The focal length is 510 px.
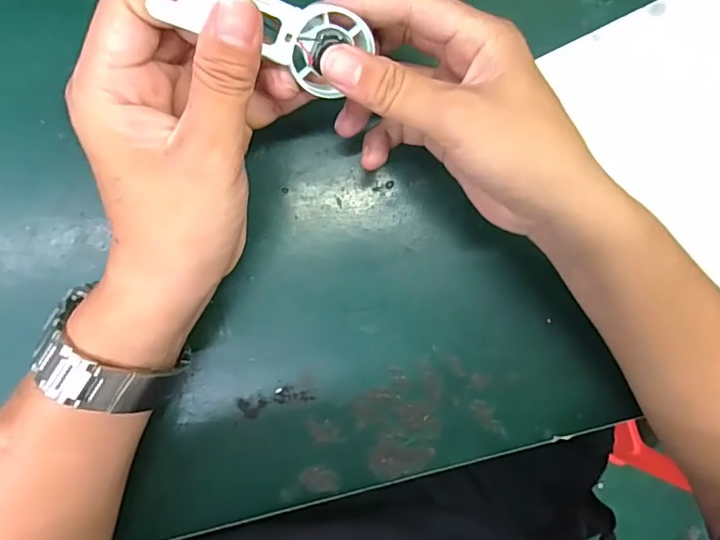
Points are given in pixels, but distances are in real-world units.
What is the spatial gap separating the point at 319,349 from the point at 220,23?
196 millimetres

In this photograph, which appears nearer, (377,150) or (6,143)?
(377,150)

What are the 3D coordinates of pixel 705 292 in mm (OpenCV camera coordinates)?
(177, 12, 241)

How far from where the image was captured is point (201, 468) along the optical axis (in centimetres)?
32.9

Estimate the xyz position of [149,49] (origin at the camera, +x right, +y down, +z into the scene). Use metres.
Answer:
(-0.082, -0.088, 0.211)

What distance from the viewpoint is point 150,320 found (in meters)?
0.238

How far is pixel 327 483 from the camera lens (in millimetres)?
330

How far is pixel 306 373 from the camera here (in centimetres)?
32.8

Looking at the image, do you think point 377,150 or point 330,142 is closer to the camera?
point 377,150

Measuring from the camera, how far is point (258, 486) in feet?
1.082

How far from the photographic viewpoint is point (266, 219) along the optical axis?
0.322 metres

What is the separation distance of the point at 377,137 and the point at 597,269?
0.421ft

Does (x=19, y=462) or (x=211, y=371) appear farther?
(x=211, y=371)

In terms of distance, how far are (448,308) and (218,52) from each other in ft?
0.656

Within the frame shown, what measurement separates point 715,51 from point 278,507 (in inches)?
15.93

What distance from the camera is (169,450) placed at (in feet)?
1.072

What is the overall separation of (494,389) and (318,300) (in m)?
0.127

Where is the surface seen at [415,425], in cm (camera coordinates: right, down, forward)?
(3.7, 9.7, 33.1)

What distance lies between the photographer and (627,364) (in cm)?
28.1

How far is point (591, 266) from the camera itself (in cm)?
23.6

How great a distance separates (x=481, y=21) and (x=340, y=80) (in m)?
0.071
